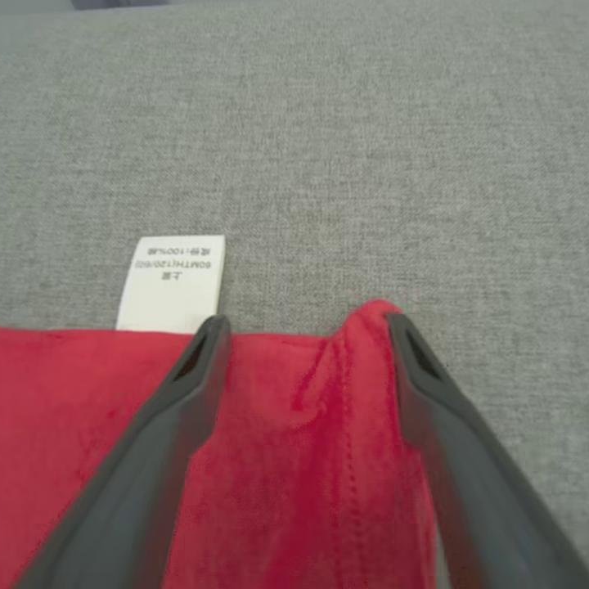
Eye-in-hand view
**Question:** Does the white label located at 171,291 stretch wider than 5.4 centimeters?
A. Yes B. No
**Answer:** B

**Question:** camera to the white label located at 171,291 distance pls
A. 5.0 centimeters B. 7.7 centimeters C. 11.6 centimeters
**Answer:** C

